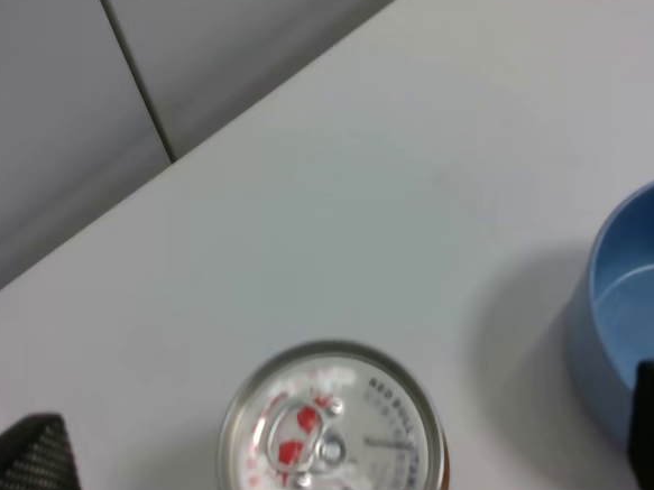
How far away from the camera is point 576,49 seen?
1.189 ft

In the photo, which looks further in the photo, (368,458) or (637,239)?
(637,239)

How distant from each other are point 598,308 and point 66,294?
22.7 cm

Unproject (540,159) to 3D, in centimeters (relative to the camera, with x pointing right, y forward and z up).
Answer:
(10.2, 32.8, 4.1)

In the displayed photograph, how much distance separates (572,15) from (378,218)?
0.169 m

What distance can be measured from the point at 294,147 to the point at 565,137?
13.3cm

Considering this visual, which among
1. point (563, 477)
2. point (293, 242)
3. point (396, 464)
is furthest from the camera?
point (293, 242)

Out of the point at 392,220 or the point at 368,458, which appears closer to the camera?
the point at 368,458

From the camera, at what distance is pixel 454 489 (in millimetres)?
255

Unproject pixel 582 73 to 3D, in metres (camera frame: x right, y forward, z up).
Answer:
(0.132, 0.354, 0.088)

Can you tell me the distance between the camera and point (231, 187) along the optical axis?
0.328 metres

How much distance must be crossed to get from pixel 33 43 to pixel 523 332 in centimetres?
23.8

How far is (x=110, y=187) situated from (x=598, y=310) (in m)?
0.258

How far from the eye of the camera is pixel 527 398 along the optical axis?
0.270 m

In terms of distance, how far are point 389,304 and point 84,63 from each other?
178 mm

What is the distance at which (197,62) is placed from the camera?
0.377m

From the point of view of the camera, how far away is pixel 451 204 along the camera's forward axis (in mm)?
317

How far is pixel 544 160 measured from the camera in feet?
1.073

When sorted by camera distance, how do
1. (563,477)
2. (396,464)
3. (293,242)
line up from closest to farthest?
(396,464)
(563,477)
(293,242)

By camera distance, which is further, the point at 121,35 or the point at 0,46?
the point at 121,35

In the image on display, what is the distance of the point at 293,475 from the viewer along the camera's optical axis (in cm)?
17.4

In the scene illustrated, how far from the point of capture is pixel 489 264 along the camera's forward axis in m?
0.301

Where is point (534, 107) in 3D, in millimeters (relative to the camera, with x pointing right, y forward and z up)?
(104, 344, 69)
